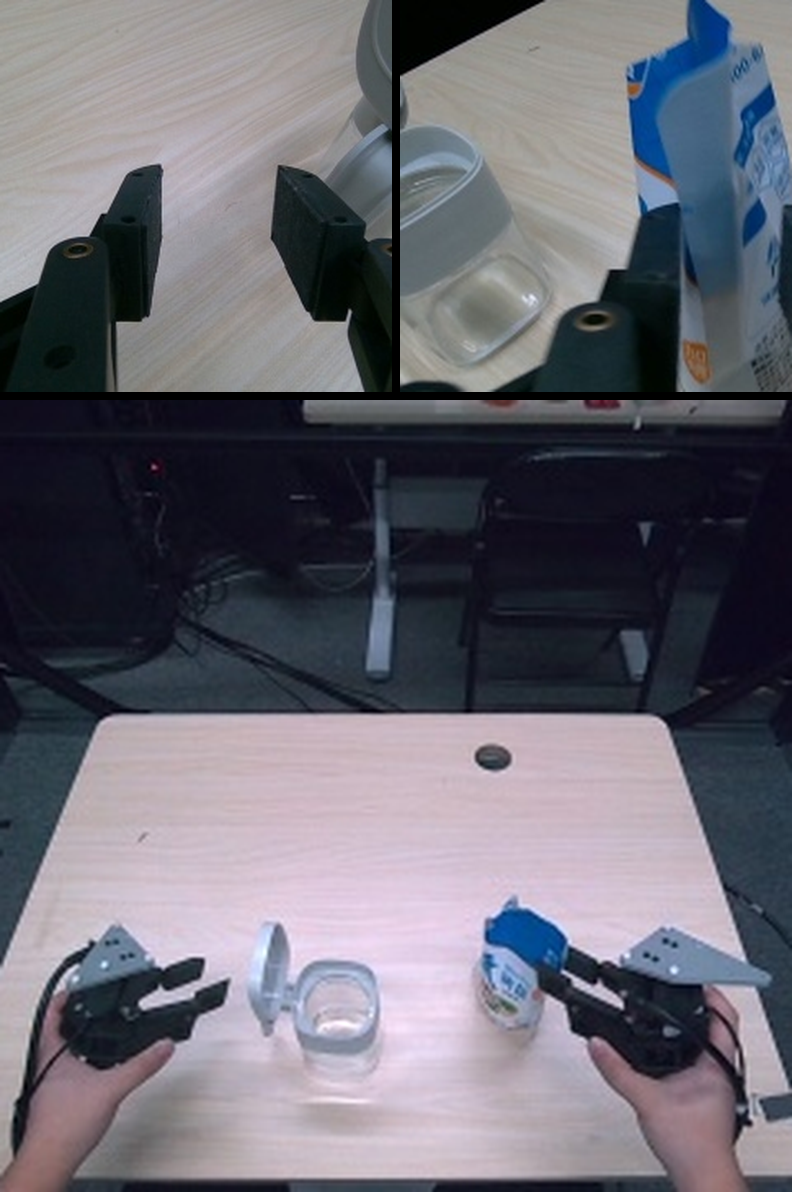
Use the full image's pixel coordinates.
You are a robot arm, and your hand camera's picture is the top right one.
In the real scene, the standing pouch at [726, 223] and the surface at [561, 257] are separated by 23 centimetres, point to point.
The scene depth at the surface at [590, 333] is 7 centimetres.
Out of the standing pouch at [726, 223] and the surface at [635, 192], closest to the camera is the standing pouch at [726, 223].
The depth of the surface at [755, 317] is 12 centimetres.
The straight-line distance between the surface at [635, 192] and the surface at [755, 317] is 24 centimetres.
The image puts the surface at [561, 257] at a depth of 32 centimetres.
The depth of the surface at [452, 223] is 23 centimetres.
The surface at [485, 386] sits 27 centimetres from the camera.
